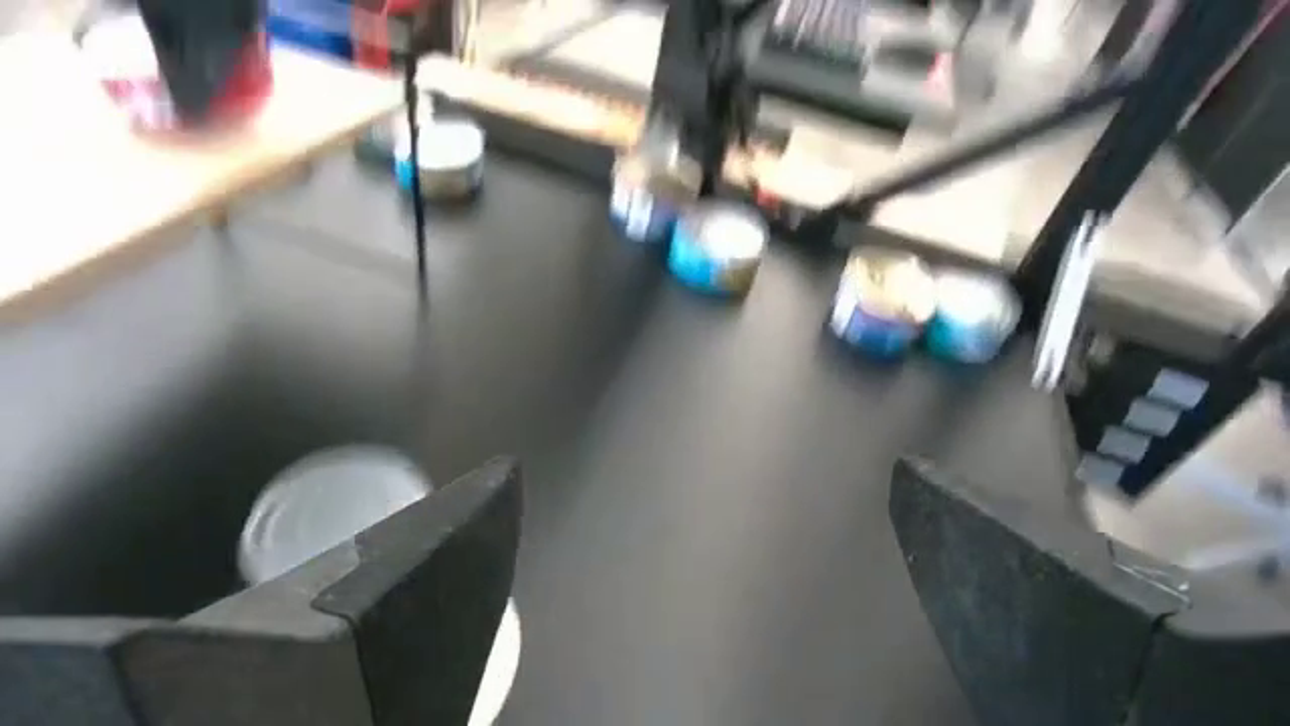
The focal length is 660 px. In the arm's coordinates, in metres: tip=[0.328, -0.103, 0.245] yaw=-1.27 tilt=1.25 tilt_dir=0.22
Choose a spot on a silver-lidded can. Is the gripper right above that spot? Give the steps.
Silver-lidded can: pixel (331, 513)
Going straight down, the gripper lands: below the image
Error right in the image ≈ -0.125 m
Error up in the image ≈ 0.132 m
Image right, in the arm's axes = (cos(yaw), sin(yaw)) = (cos(-1.27), sin(-1.27)) = (0.296, -0.955)
Image up, in the arm's axes = (-sin(yaw), cos(yaw)) = (0.955, 0.296)
Move = error right · image right + error up · image up = -0.125 · (0.296, -0.955) + 0.132 · (0.955, 0.296) = (0.089, 0.158) m
Target = tip + move = (0.328, -0.103) + (0.089, 0.158) = (0.417, 0.055) m
Distance to move = √(0.089² + 0.158²) = 0.181 m
Lined up (within 0.02 m)? 0.181 ≥ 0.02, so no
